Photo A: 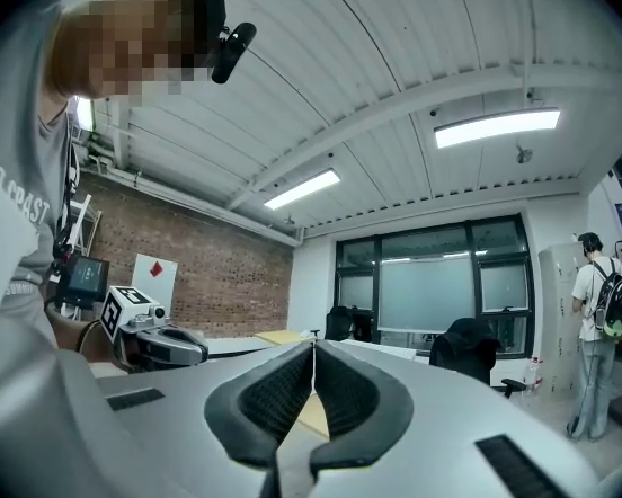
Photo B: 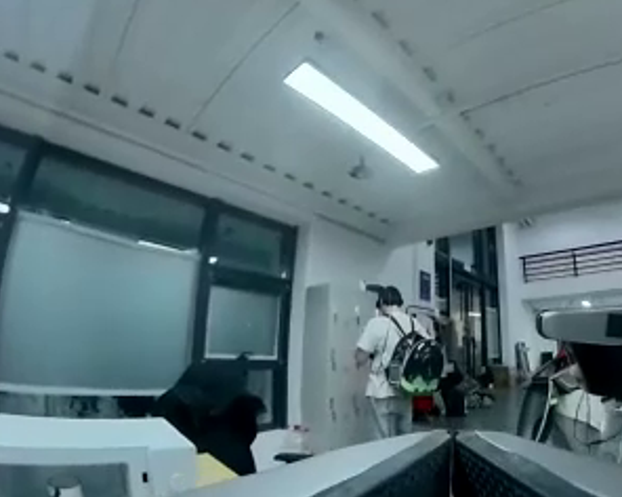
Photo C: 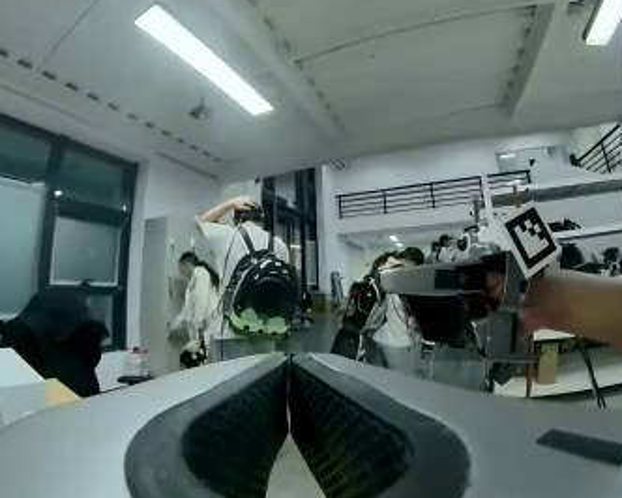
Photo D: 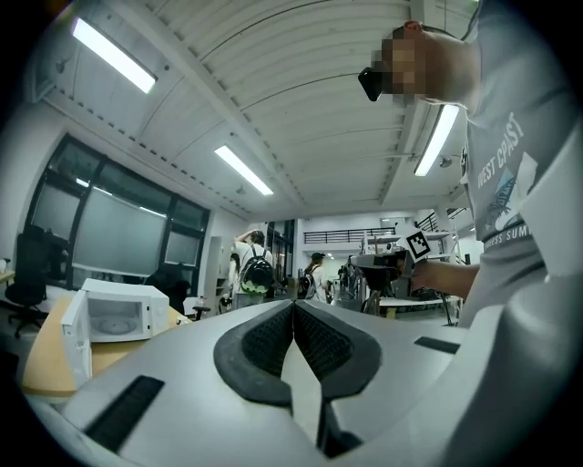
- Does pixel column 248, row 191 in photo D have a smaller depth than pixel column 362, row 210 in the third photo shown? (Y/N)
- Y
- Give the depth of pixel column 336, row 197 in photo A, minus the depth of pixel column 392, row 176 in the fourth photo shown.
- 2.6 ft
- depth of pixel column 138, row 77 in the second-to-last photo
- 6.2 ft
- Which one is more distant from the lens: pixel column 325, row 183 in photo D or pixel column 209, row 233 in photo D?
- pixel column 209, row 233 in photo D
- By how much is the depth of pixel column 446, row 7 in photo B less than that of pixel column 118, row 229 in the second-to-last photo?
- 4.5 ft
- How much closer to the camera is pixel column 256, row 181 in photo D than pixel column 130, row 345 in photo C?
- 2.2 ft
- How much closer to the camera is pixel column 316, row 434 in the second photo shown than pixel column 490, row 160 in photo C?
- 12.3 ft
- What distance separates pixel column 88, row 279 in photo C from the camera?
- 7.9 ft
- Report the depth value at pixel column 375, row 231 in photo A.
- 10.5 ft
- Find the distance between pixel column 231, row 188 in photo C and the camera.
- 13.6 ft
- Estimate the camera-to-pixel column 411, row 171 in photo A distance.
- 6.4 ft
